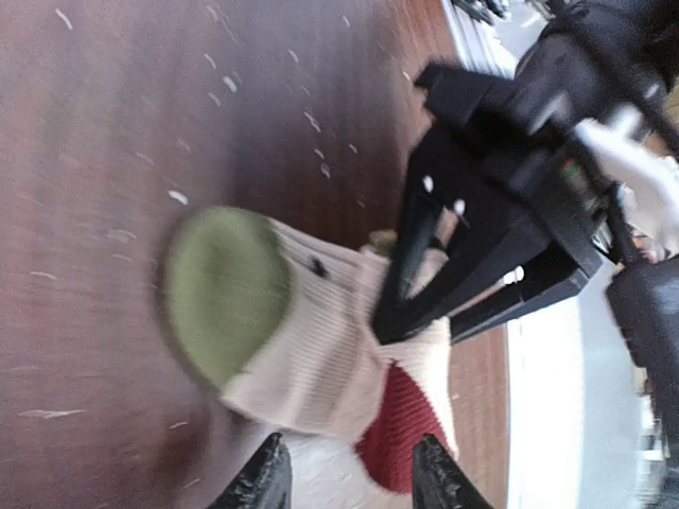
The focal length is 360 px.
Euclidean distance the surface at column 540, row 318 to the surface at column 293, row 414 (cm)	20.8
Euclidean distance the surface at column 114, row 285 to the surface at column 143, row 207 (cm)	3.1
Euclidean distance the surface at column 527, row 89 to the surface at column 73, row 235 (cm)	14.8
